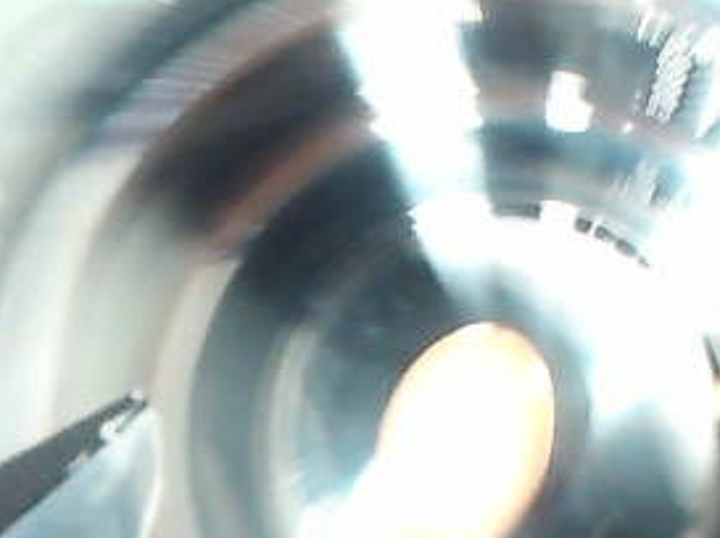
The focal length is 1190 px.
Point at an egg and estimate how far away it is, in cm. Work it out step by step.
Location: (462, 439)
Edges: (378, 443), (552, 443)
Size in pixels = 552 - 378 = 174 px
True size: about 5.0 cm
Distance from the camera = focal length * true size / size in pixels = 1190 * 5.0 / 174 = 34.2 cm
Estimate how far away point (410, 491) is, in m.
0.335
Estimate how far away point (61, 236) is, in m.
0.263
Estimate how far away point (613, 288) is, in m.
0.341
